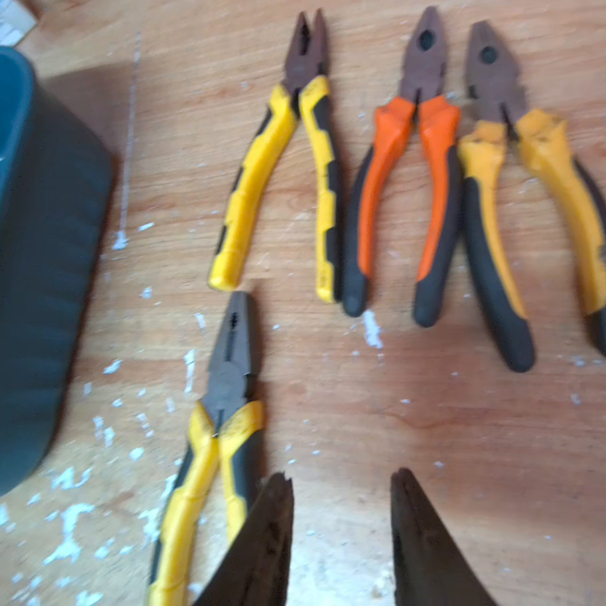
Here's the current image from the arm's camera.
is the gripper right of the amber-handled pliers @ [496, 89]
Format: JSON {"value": false}
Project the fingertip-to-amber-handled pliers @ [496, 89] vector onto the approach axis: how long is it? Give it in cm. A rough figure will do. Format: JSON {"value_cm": 13}
